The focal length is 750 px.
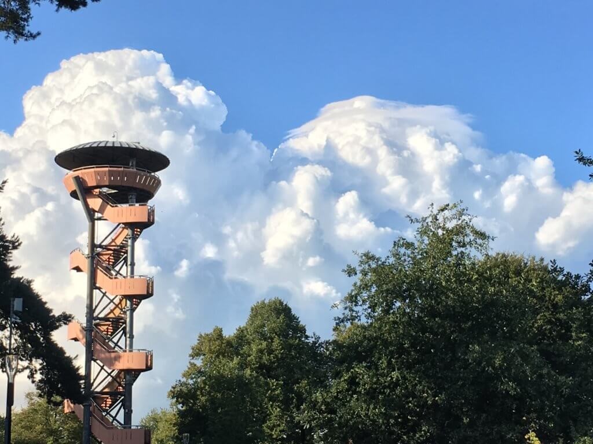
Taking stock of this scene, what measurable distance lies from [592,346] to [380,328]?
1349 cm

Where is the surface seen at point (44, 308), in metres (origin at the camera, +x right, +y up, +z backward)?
(-11.57, -3.97, -34.53)

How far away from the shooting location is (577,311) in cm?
3909

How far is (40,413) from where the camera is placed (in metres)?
51.6

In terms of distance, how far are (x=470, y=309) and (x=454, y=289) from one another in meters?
1.07

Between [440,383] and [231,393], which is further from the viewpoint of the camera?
[231,393]

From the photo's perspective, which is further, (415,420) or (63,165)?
(63,165)

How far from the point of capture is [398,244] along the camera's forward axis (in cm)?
3391

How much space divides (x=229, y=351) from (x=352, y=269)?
2468 centimetres

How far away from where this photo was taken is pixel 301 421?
32438 mm

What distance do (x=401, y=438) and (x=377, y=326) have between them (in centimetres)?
472

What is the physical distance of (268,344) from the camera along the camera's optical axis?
5325 cm

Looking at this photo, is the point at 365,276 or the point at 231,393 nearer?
the point at 365,276

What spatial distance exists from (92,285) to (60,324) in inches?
481

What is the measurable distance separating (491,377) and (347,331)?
1105 cm

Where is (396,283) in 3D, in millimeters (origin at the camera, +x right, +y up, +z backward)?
(4213, -2601, -31750)

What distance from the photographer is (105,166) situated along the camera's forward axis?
177 ft

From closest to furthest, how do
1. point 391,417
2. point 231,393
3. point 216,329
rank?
point 391,417
point 231,393
point 216,329

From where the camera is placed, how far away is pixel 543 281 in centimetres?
4266

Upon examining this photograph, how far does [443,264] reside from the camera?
32938 mm

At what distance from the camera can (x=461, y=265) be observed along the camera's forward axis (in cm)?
3347

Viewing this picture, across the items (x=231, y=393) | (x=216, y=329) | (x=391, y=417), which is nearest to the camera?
(x=391, y=417)

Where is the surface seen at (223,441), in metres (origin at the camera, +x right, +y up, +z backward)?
(-4.64, -13.97, -47.72)
